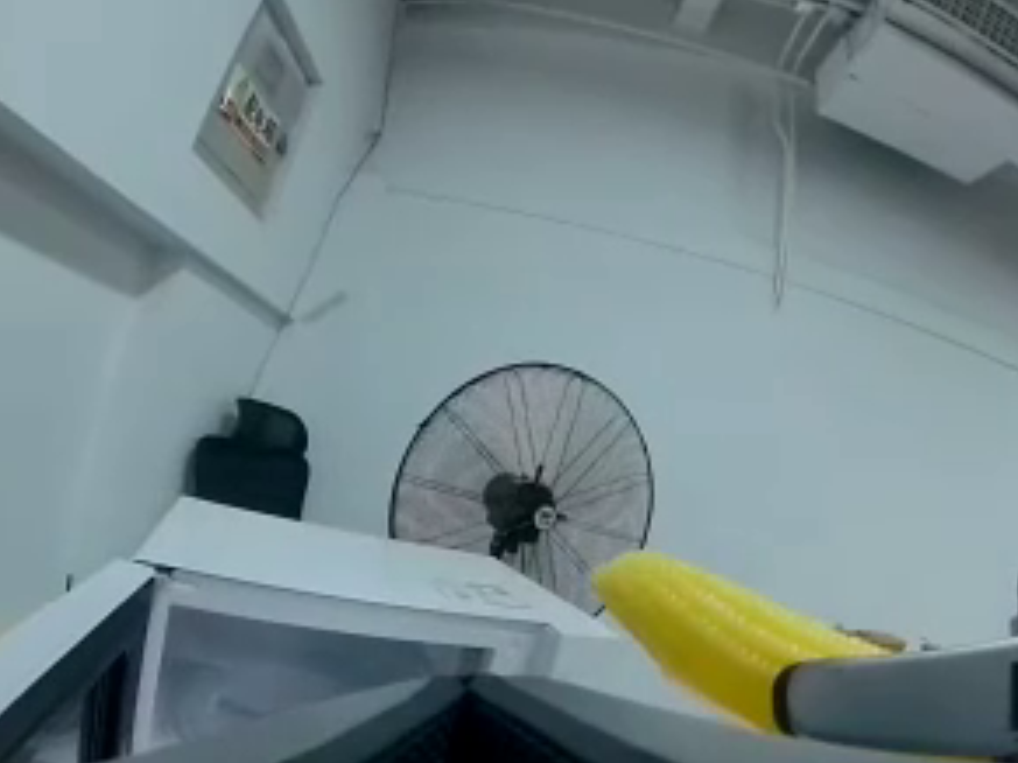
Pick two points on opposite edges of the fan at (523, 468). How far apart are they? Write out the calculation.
True span ≈ 63.8 cm
Edges: (422, 429), (647, 516)
Apparent span = √((647 - 422)² + (516 - 429)²) = 241 px
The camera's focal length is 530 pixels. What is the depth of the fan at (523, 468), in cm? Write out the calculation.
Distance from the camera = focal length · true span / apparent span = 530 · 63.8 / 241 = 140.3 cm
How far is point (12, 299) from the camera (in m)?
0.875
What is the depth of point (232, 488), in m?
1.546
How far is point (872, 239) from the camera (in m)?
1.813
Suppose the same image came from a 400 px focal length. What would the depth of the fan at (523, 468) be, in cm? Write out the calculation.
Distance from the camera = focal length · true span / apparent span = 400 · 63.8 / 241 = 105.9 cm
